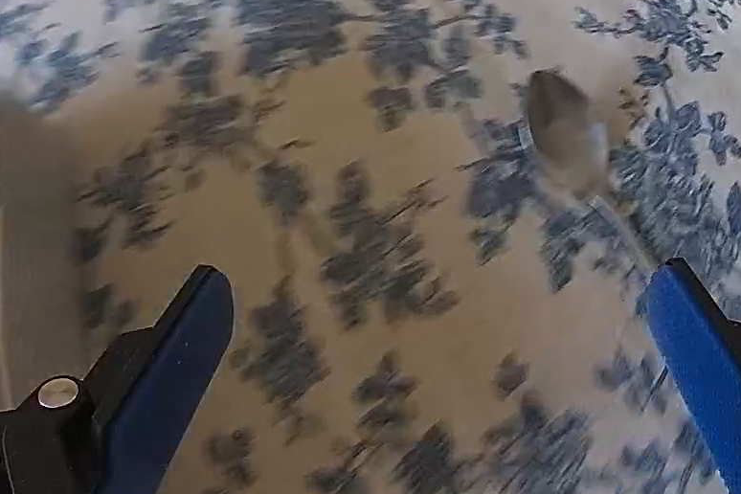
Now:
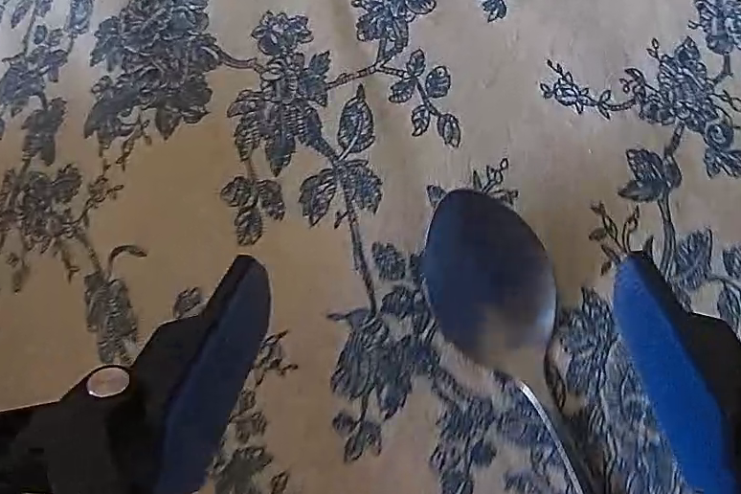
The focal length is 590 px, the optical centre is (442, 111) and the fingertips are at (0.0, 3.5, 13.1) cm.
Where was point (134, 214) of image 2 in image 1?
[297, 120]
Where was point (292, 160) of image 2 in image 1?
[415, 74]
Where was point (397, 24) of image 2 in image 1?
out of view
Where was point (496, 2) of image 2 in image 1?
out of view
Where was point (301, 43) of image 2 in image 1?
[406, 3]
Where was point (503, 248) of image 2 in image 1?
[569, 110]
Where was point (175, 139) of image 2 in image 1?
[323, 68]
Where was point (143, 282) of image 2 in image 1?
[313, 162]
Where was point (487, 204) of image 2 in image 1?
[555, 80]
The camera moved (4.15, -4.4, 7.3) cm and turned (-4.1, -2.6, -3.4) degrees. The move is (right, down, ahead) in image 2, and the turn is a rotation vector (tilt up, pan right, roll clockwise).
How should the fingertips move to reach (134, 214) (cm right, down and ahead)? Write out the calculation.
Match in image 1: (297, 120)
Lens distortion: too large to triangulate
Estimated depth: about 14.7 cm
Right of the camera: about -8.6 cm
Down from the camera: about 2.9 cm
Offset = (right, down, depth) - fingertips = (-8.6, 2.9, 14.7) - (0.0, 3.5, 13.1) = (-8.6, -0.6, 1.6) cm
Between the fingers? no
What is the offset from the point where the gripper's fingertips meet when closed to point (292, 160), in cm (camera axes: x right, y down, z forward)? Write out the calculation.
Match in image 1: (415, 74)
Lens distortion: small
Corrected for the turn = (415, 74) rotated by (4.1, 2.6, 3.4) degrees = (445, 31)
Disparity in x = 445 - 292 = 153 px
Pixels from centre = 445 - 442 = 3 px
Depth = (focal length * move right - pixels from centre * move ahead) / disparity = (590 * 4.15 - 3 * 7.3) / 153 = (2448.5 - 21.9) / 153 = 2426.6 / 153 = 15.9 cm
Right of the camera = (x - centre x) * depth / focal length = (292 - 442) * 15.9 / 590 = -4.0 cm
Down from the camera = (y - centre y) * depth / focal length = (160 - 111) * 15.9 / 590 = 1.3 cm
Offset = (right, down, depth) - fingertips = (-4.0, 1.3, 15.9) - (0.0, 3.5, 13.1) = (-4.0, -2.2, 2.8) cm
Between the fingers? no
